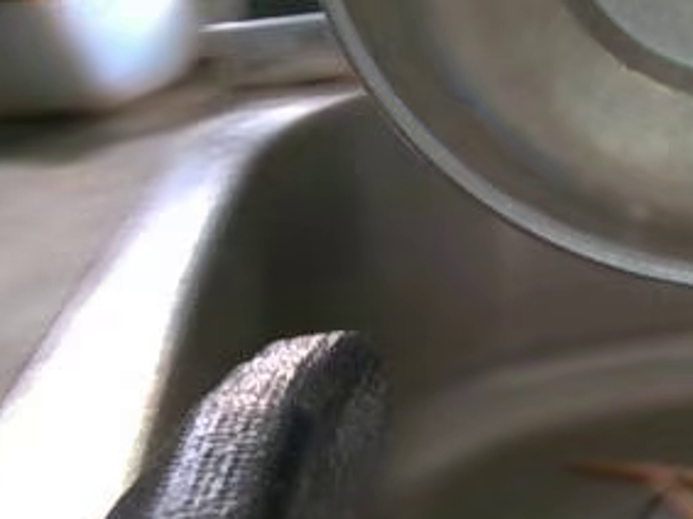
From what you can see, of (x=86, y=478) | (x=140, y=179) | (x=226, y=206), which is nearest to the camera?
(x=86, y=478)

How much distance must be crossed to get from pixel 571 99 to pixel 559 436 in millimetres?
368

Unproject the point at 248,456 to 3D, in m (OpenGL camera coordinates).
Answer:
(-0.007, -0.014, -0.073)

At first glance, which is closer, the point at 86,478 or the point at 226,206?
the point at 86,478

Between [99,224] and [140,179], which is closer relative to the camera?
[99,224]

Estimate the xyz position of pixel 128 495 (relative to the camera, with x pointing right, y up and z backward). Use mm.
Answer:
(-15, -16, -72)

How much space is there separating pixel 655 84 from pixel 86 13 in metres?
0.343

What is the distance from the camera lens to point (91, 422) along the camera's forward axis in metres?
0.219

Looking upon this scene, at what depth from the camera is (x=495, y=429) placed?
54.8 cm

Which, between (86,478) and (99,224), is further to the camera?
(99,224)

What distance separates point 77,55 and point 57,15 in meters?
0.020

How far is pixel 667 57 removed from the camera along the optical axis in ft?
0.697

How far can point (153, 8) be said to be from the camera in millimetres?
493

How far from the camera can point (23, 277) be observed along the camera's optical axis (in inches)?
12.65

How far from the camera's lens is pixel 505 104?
215 millimetres

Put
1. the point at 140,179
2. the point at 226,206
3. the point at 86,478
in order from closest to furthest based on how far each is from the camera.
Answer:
the point at 86,478, the point at 226,206, the point at 140,179

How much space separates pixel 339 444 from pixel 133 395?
15.1 cm

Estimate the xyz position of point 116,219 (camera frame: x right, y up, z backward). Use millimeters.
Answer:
(-77, 14, -361)

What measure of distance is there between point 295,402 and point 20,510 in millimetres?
126

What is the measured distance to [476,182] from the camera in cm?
19.6

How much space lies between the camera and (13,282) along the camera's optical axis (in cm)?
31.8

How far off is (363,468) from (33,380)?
0.162m

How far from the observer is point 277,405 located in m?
0.079
